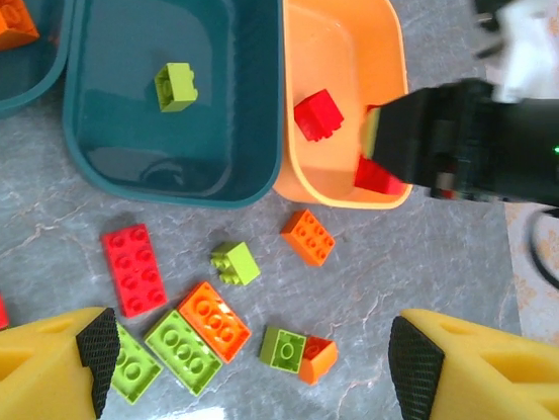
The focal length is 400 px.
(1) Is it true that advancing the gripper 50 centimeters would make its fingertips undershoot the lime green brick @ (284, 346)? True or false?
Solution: false
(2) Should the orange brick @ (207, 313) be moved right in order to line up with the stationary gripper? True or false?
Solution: true
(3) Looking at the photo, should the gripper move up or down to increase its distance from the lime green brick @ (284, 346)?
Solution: up
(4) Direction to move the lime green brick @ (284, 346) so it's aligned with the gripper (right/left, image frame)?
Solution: left
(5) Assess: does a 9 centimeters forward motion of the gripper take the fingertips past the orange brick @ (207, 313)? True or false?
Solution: false
